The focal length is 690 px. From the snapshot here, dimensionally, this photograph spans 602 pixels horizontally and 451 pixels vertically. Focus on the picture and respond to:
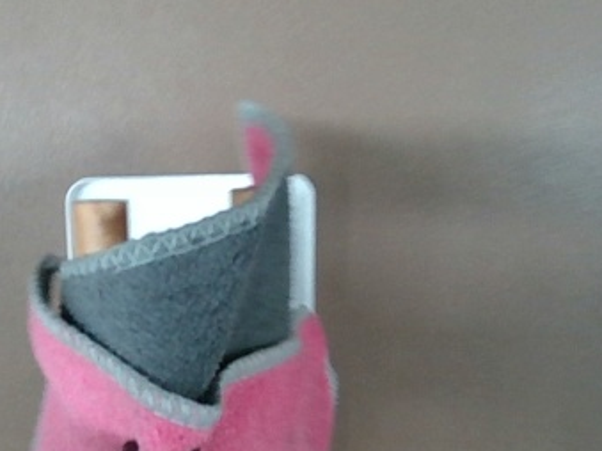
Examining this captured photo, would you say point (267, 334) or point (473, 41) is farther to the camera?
point (473, 41)

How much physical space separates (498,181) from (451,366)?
0.276 ft

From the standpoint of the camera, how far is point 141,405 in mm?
144

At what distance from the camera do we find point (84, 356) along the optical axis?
14.7cm

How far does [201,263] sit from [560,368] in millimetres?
231

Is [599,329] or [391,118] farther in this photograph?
[599,329]

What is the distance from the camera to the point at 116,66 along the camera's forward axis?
11.32 inches

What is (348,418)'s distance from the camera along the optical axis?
31.7cm

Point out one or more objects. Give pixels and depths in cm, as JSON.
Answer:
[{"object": "cloth", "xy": [233, 400], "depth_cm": 15.7}]

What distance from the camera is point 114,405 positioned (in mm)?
146

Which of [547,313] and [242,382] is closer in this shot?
[242,382]

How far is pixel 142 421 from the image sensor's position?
0.473 ft

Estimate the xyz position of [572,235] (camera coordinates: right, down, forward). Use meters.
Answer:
(0.116, 0.005, 0.317)

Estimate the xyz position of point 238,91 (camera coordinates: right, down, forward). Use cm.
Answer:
(-2.7, -5.7, 29.4)

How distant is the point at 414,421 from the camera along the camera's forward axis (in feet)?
1.050

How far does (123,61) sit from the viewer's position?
28.8 centimetres

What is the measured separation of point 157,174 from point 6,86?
75 millimetres
